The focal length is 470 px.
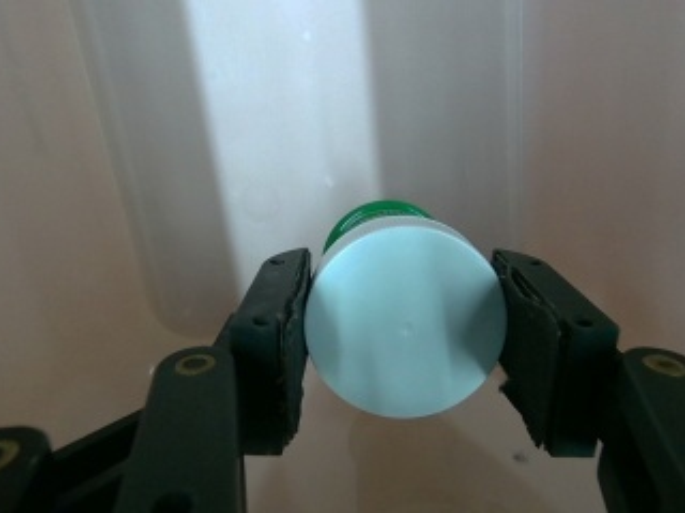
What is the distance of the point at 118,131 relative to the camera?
158 mm

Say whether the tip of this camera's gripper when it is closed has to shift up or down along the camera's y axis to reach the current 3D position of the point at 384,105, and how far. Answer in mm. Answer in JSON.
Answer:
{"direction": "up", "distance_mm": 58}

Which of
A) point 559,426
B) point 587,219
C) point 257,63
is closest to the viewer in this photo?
point 559,426

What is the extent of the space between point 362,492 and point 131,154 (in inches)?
6.66

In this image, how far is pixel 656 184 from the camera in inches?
6.86

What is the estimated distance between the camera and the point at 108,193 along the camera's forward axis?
0.164 meters

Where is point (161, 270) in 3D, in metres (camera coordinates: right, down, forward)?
(-0.066, 0.005, 0.173)

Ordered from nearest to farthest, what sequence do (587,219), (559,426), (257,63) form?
(559,426) < (257,63) < (587,219)

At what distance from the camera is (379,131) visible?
0.531 feet

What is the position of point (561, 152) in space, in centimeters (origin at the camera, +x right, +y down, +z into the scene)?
(8.1, -3.8, 16.7)

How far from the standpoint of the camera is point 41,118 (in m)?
0.156

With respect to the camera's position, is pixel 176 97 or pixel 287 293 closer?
pixel 287 293

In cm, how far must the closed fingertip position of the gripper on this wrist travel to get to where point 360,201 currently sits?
6.3

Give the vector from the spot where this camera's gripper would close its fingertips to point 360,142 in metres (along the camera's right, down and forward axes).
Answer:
(-0.006, -0.046, 0.051)

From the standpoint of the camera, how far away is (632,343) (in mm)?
195

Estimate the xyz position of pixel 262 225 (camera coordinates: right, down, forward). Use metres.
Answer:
(-0.029, -0.011, 0.169)

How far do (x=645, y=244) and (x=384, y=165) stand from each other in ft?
0.365

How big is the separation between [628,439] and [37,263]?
186 millimetres

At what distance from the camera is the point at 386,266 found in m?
0.074

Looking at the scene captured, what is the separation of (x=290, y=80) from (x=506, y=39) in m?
0.074

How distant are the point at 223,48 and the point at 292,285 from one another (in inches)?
4.14

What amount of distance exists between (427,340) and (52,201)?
14.8 centimetres

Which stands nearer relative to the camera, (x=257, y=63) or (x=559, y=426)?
(x=559, y=426)

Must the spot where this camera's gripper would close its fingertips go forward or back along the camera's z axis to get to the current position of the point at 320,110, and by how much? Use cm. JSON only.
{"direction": "forward", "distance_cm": 4.7}

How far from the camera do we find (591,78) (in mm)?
160

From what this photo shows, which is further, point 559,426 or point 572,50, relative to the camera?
point 572,50

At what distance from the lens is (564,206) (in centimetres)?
17.4
